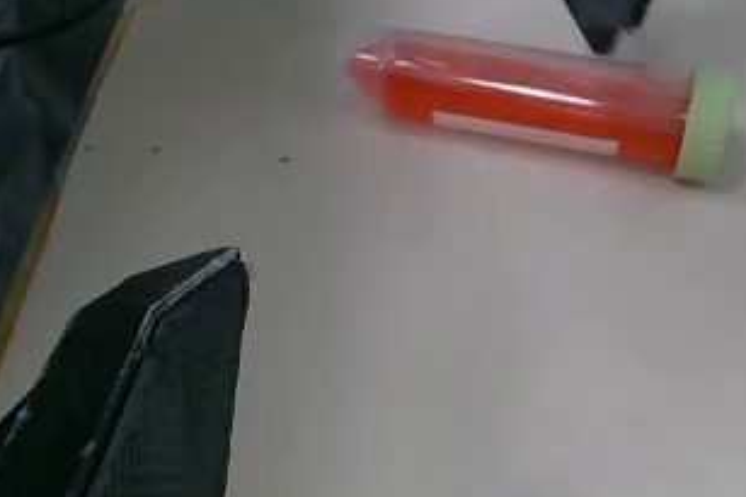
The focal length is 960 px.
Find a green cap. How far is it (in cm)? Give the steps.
Position in the image: (713, 93)
Endpoints: (696, 182), (720, 70)
Apparent span = √((720 − 696)² + (182 − 70)²) = 115 px
Real span ≈ 3.1 cm
Depth = focal length × real span / apparent span = 960 × 3.1 / 115 = 25.9 cm
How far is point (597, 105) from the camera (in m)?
0.261
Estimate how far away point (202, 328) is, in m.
0.083
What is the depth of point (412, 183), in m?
0.260
